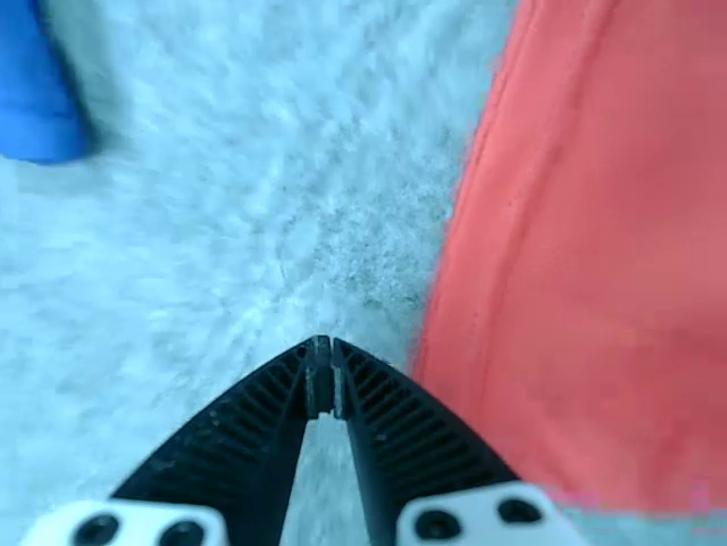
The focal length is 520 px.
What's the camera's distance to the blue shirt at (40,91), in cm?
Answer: It's roughly 11cm from the lens.
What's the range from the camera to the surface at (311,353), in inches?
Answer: Maybe 5in.
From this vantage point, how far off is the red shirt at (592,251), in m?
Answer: 0.14m, roughly.
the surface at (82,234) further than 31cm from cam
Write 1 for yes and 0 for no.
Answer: 0
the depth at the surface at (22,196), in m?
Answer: It's 0.13m away.
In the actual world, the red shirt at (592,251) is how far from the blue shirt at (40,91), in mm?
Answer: ~138mm
